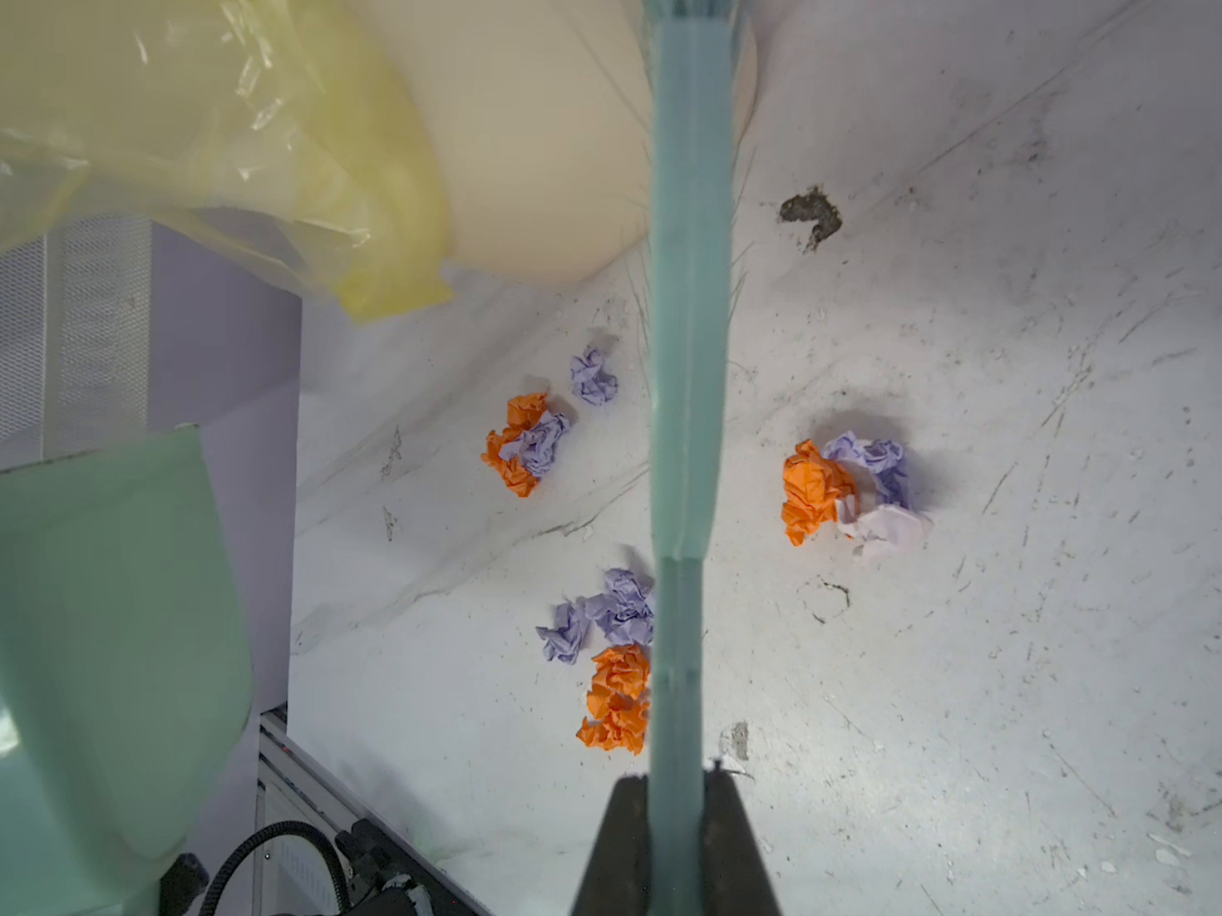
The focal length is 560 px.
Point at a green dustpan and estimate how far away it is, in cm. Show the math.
Position in the image: (61, 672)
Opposite edges: (26, 466), (114, 912)
Size in pixels = sqrt((114 - 26)^2 + (912 - 466)^2) = 455 px
True size: about 11.5 cm
Depth = focal length * true size / size in pixels = 560 * 11.5 / 455 = 14.2 cm
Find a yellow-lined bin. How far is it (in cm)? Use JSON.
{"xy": [225, 129], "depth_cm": 15.6}
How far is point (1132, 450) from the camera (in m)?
0.20
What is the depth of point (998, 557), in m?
0.22
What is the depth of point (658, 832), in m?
0.08
